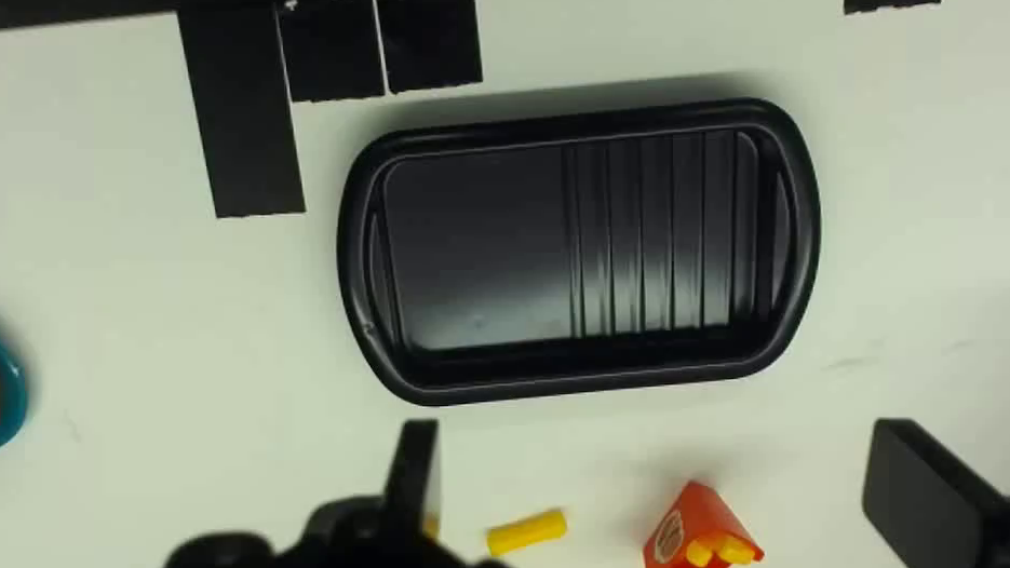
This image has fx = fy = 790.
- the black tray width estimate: 15 cm
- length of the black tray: 26 cm
